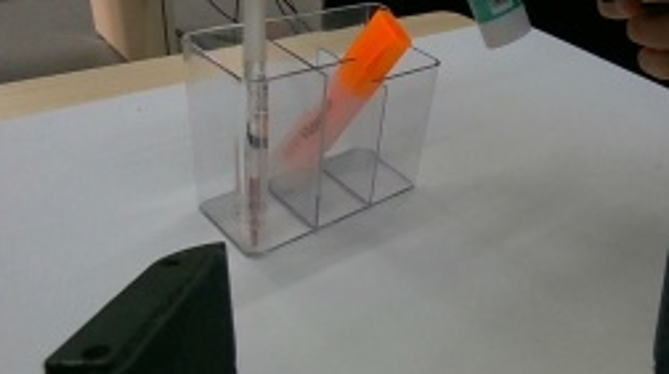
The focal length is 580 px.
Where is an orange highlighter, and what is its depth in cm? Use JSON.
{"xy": [383, 41], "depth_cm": 28.6}
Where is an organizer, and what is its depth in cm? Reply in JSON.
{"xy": [327, 179], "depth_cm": 31.0}
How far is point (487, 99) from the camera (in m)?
0.506
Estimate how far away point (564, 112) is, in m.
0.507
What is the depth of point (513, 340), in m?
0.289
